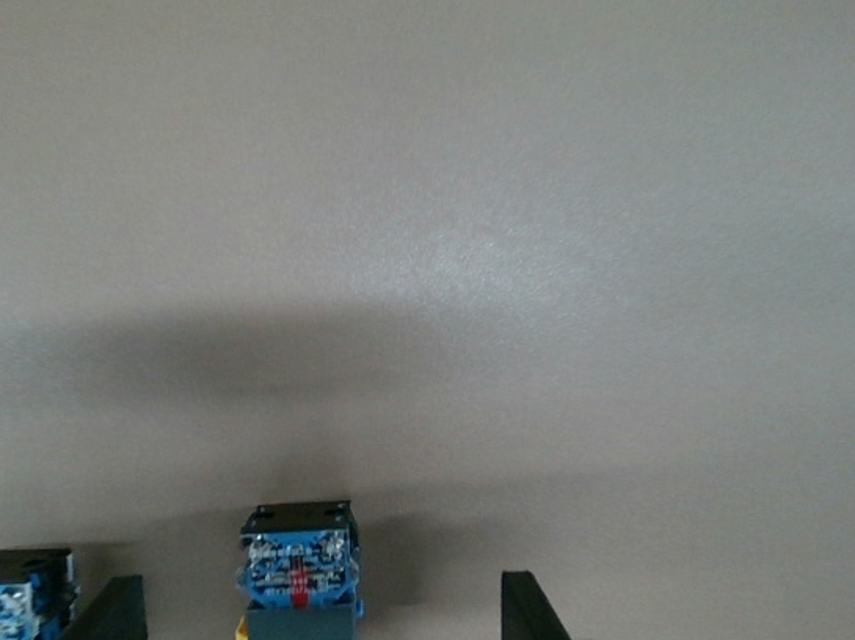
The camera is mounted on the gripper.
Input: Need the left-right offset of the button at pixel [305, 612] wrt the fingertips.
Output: 0.7 cm left
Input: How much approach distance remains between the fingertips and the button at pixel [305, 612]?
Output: ~1.8 cm
